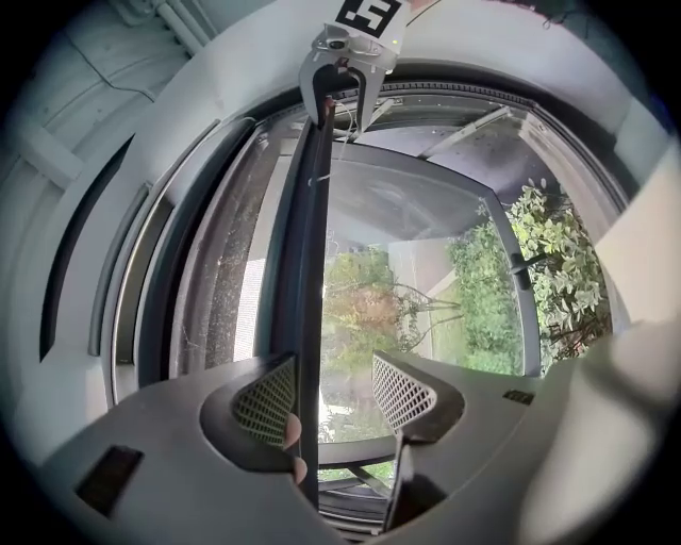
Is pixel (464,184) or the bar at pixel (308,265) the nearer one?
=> The bar at pixel (308,265)
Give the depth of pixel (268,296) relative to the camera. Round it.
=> About 12 cm
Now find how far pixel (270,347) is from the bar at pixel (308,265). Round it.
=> About 7 cm
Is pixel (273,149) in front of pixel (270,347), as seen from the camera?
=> No
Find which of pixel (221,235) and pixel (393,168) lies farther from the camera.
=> Pixel (393,168)
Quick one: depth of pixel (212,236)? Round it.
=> About 20 cm
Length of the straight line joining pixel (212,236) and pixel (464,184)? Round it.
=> About 71 cm
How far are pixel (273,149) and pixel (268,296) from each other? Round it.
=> About 42 cm
